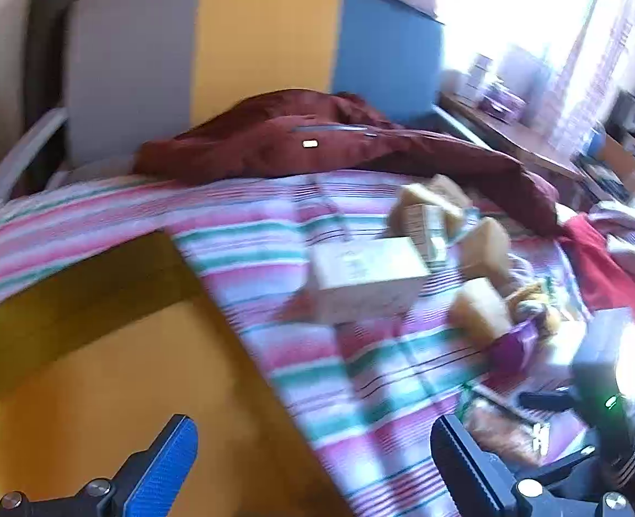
**Camera-to-spot at pixel (545, 256) range? Give it in cm. Round it. Leave out the unit.**
49

**Depth check: which is nearer the camera, the spot at pixel (507, 163) or the spot at pixel (270, 265)?**
spot at pixel (270, 265)

**Measure how far the spot at pixel (270, 265) and the spot at pixel (283, 385) are from each other. Give it in cm. Round it. Leave out the unit.**
12

**Can you see whether the spot at pixel (283, 385) or the spot at pixel (193, 204) is farther from the camera?**
spot at pixel (193, 204)

**quick q: the spot at pixel (584, 365) under 6.2 cm from the cam?**
no

